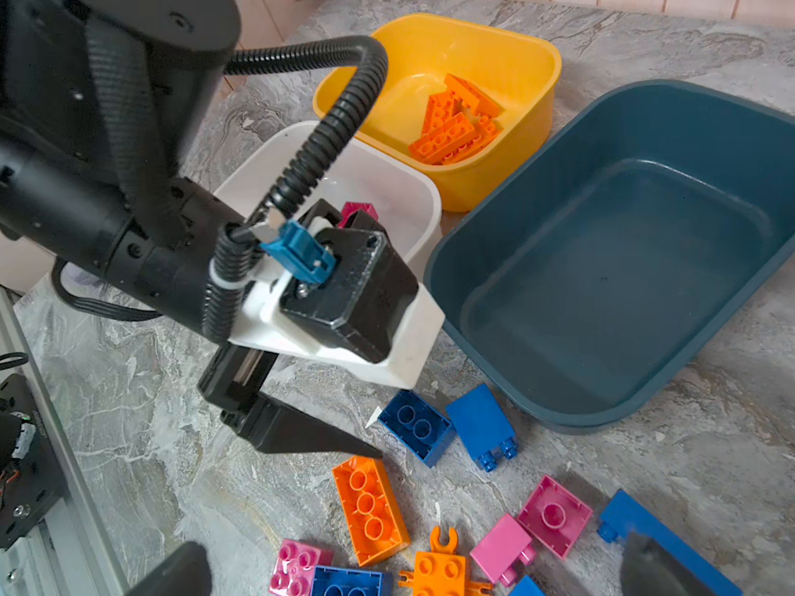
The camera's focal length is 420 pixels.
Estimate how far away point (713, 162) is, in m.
0.312
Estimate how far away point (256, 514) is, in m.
0.328
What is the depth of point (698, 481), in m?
0.248
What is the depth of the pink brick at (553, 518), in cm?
24.3
